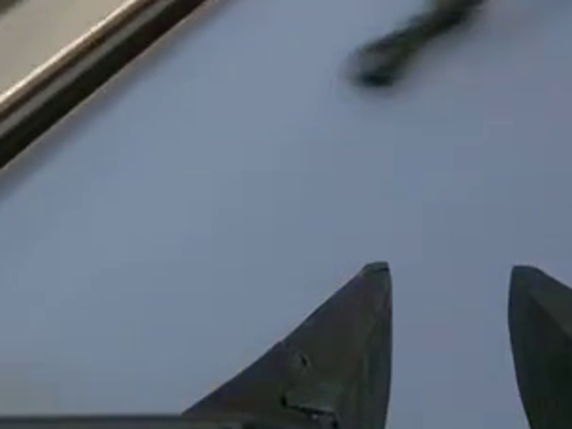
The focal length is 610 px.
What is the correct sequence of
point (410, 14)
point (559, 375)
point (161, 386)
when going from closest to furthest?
1. point (559, 375)
2. point (161, 386)
3. point (410, 14)

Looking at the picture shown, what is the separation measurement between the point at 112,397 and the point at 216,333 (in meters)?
0.054

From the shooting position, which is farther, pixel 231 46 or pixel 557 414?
pixel 231 46

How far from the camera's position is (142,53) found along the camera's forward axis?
0.419 meters

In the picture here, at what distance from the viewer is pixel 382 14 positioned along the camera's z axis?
0.416 m

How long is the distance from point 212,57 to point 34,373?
8.36 inches

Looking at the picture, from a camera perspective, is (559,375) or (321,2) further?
(321,2)

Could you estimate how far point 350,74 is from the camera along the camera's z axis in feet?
1.294

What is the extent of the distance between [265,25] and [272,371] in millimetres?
383

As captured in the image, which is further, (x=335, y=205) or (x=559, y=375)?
(x=335, y=205)

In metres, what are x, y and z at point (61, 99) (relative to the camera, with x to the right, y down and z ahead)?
(-0.133, -0.070, 0.394)

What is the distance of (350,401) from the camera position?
0.203ft

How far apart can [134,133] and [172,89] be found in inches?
1.50

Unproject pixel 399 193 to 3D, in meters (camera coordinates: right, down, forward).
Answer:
(0.066, -0.012, 0.349)

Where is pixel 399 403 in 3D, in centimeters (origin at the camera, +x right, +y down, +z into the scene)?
(5.5, 9.1, 29.4)

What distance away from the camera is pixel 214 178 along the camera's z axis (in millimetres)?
366

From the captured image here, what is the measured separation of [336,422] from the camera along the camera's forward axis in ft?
0.187

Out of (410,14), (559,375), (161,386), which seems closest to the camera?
(559,375)

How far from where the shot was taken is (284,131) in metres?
0.378

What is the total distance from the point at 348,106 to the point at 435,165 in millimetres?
68

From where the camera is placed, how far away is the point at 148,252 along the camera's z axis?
1.137 feet

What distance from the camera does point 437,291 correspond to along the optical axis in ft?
1.044

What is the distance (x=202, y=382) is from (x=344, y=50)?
22.6 centimetres
